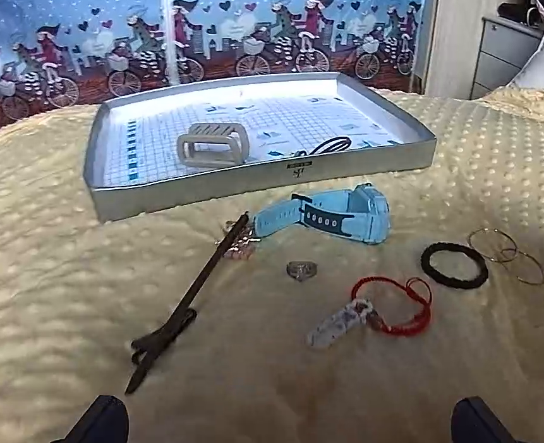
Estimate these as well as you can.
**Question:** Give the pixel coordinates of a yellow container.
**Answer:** I don't see the yellow container anywhere in the frame.

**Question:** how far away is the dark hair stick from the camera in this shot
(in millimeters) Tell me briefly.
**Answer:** Somewhere near 232 millimetres.

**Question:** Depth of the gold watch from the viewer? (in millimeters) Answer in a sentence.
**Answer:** There isn't a gold watch in this view.

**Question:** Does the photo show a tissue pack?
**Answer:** No

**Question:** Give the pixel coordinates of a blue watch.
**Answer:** column 335, row 216

